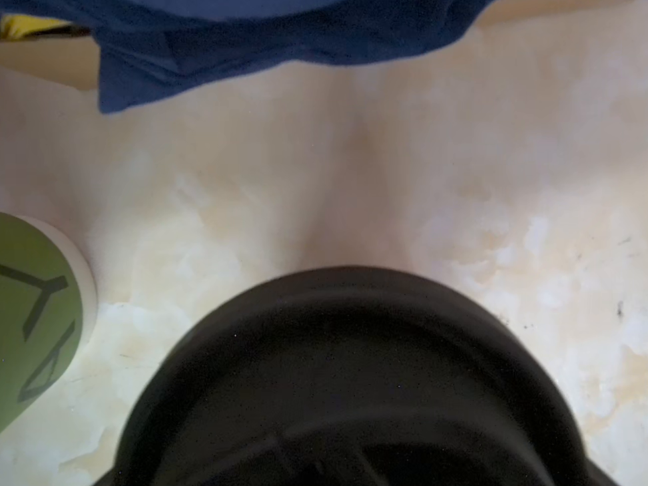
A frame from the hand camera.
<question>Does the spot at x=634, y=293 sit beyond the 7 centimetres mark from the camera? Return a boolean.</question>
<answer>true</answer>
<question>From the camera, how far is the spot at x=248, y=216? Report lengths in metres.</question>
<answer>I'd say 0.17 metres.</answer>
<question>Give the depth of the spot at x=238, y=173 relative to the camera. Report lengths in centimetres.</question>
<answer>Estimated at 17 centimetres.</answer>
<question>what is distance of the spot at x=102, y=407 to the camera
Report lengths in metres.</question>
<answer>The camera is 0.19 metres from the spot at x=102, y=407.</answer>
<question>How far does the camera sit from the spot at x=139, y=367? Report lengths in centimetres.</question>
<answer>About 18 centimetres.</answer>
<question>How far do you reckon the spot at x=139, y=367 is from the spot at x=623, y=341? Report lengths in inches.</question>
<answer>~7 inches</answer>
